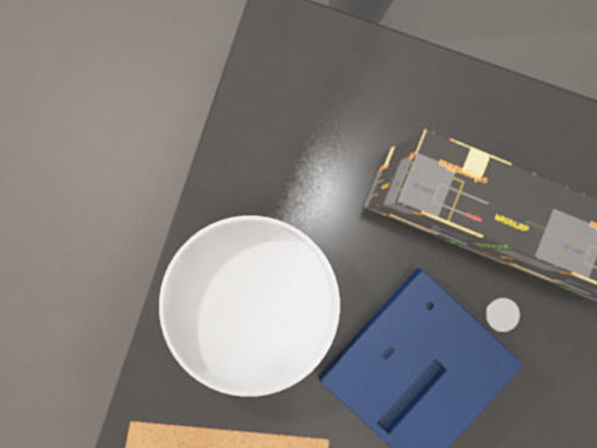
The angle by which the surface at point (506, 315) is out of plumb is 90 degrees.
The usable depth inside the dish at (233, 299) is 0.02 meters.
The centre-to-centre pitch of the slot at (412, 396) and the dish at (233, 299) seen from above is 0.12 meters.
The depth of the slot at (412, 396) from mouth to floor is 0.01 meters.
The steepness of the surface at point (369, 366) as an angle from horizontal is 0 degrees.
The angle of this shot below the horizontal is 86 degrees.
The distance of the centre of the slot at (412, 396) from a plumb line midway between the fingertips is 0.13 meters.
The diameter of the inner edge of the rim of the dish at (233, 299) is 0.11 meters.
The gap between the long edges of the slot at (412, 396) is 0.01 meters.
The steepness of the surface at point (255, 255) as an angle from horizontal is 0 degrees.
